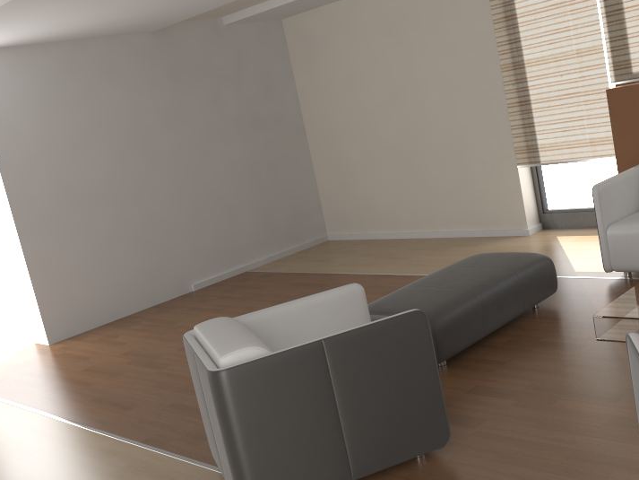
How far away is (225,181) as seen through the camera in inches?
324

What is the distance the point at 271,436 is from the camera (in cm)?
308

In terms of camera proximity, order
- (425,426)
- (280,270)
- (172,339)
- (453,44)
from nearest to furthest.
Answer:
(425,426) → (172,339) → (453,44) → (280,270)

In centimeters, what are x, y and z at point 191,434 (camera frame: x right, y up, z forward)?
(-67, -102, 424)

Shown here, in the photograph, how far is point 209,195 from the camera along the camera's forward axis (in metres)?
8.09

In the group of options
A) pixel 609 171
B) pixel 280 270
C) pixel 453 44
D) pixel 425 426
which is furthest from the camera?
pixel 280 270

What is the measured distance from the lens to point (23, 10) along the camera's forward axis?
5291 mm

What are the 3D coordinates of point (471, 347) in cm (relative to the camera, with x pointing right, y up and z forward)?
(89, -63, 459)

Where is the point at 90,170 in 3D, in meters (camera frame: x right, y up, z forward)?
(-2.04, 0.63, 7.25)

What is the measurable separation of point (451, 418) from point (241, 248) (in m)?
4.92

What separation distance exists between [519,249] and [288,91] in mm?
3411

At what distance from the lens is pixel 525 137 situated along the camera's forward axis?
6908 millimetres

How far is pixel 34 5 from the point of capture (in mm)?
5209

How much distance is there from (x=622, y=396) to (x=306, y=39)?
19.6 ft

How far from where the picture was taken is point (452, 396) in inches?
156

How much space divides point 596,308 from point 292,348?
248 cm

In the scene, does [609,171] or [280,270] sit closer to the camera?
[609,171]

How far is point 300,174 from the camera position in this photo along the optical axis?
29.2ft

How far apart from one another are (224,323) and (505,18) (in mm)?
4431

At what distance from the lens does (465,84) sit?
7239 millimetres

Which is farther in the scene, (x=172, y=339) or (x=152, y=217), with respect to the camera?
(x=152, y=217)

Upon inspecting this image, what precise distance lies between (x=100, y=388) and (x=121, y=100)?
3.10 meters
